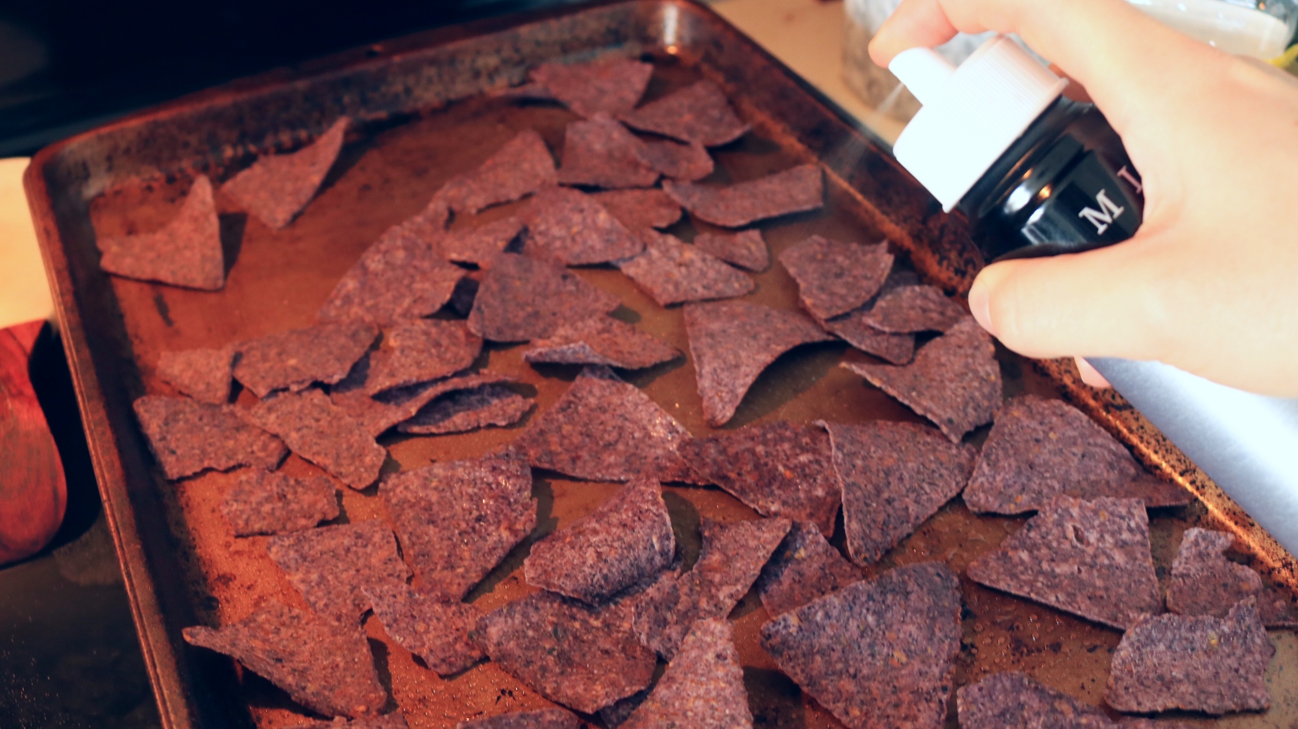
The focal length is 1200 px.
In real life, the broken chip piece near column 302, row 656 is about 0.05 m long.
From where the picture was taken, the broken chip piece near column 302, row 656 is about 0.32 m away.
